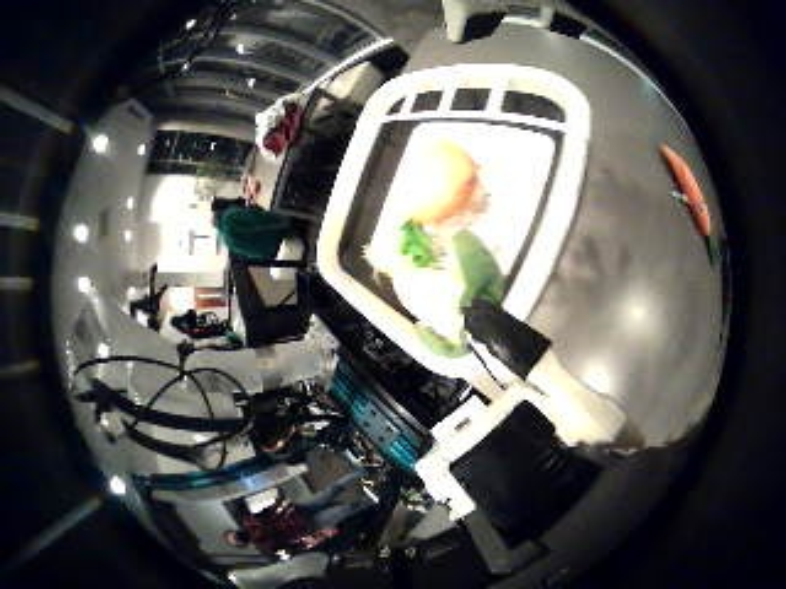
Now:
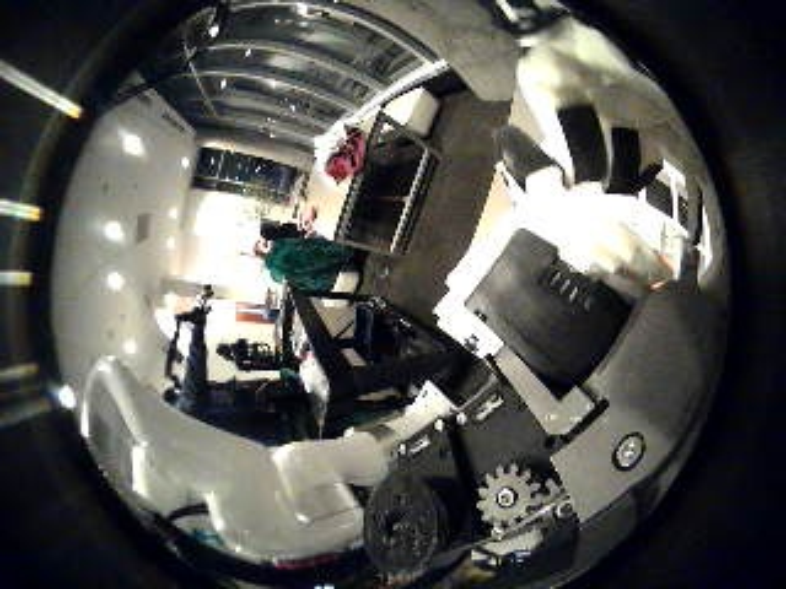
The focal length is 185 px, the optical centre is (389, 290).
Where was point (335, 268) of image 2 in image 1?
[278, 238]
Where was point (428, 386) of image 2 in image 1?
[313, 318]
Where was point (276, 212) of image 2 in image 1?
[228, 189]
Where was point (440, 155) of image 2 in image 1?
hidden
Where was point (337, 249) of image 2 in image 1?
[278, 219]
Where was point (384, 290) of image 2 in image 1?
hidden
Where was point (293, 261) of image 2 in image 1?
[238, 235]
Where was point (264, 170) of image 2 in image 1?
[217, 147]
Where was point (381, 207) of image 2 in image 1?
[324, 176]
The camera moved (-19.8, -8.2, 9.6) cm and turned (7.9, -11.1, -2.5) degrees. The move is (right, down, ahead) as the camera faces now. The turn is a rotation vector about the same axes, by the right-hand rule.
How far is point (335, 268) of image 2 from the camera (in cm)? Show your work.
Match in image 1: (278, 238)
Lens distortion: too large to triangulate
Depth ≈ 175.9 cm
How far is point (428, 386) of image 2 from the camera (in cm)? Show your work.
Match in image 1: (313, 318)
Lens distortion: too large to triangulate
Depth ≈ 37.9 cm
